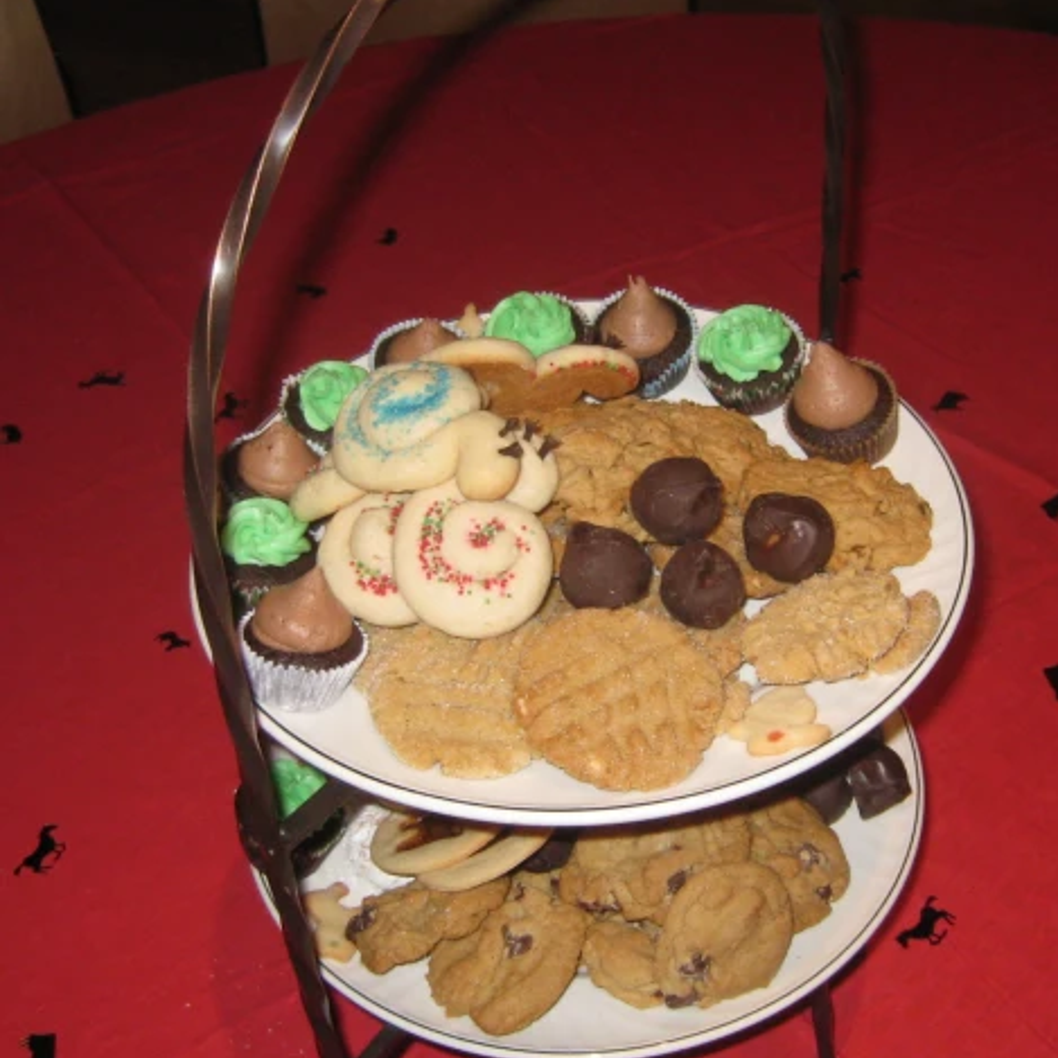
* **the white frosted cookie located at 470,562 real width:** 5.3 centimeters
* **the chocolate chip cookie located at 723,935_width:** 6.1 centimeters
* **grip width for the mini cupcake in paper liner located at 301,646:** 4.1 centimeters
